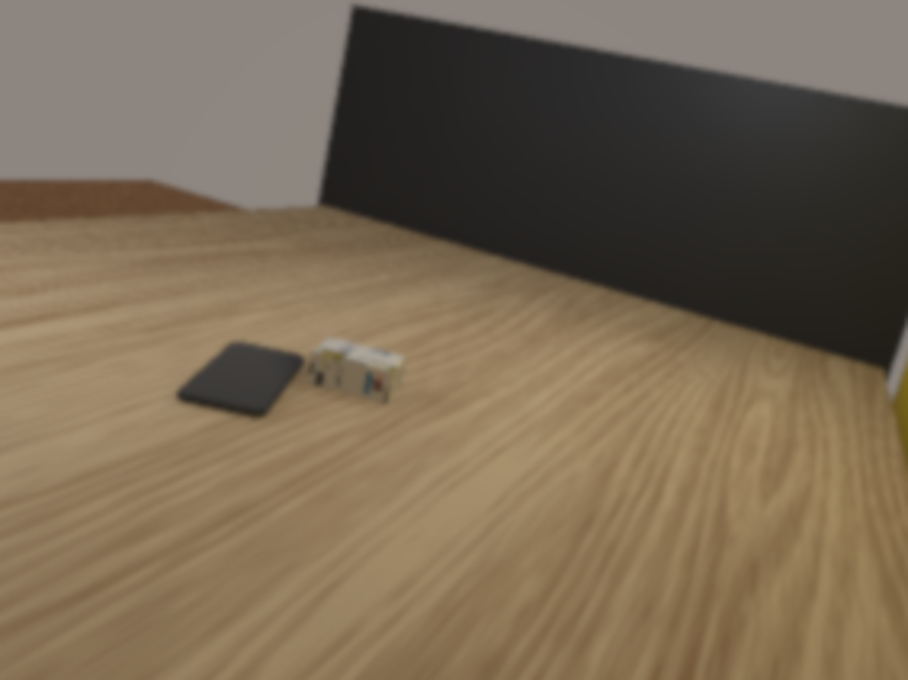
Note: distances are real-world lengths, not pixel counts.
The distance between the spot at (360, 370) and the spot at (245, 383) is 0.098 metres.
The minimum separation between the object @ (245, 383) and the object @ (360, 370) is 0.011 metres.
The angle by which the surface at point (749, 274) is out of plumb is 0 deg.
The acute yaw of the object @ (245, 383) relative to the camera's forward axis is 1 deg.
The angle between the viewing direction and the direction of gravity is 74 deg.
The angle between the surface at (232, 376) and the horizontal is 0 deg.
